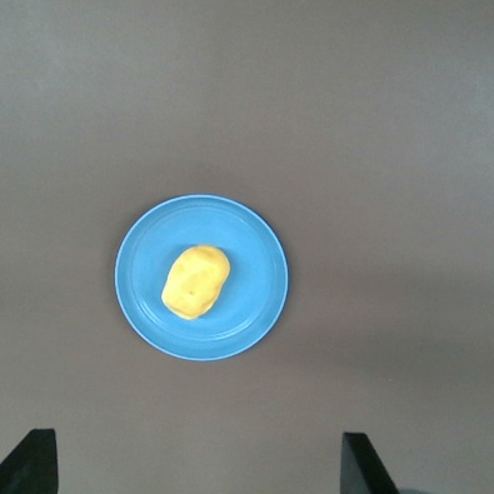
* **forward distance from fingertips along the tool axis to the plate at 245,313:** 42 cm.
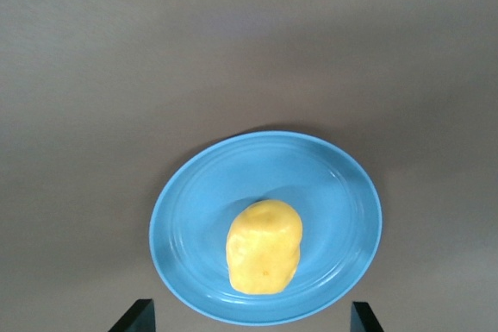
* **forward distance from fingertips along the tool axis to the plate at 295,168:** 12 cm.
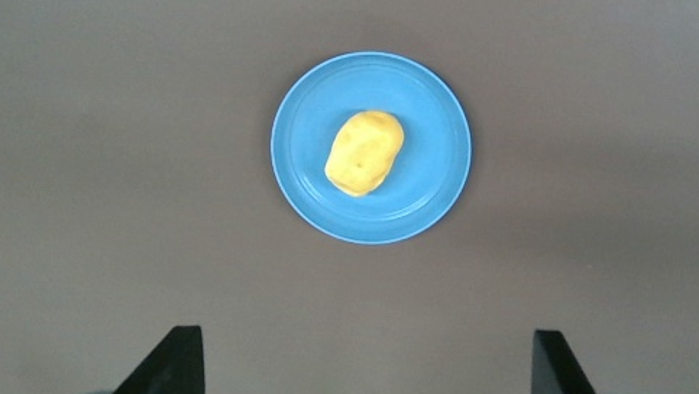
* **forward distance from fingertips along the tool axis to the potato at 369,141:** 37 cm.
